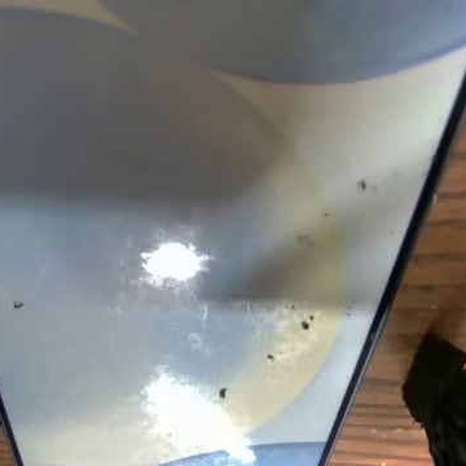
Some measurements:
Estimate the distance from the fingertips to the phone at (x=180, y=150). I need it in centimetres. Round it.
6 cm

